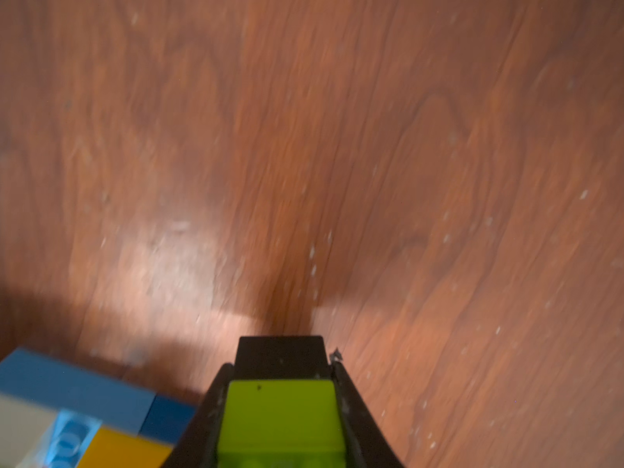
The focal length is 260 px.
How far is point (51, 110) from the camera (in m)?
0.088
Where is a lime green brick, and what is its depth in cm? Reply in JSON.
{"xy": [280, 428], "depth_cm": 6.7}
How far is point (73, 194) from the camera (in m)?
0.096
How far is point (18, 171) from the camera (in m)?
0.093
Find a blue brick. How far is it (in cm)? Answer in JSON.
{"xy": [31, 377], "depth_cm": 10.8}
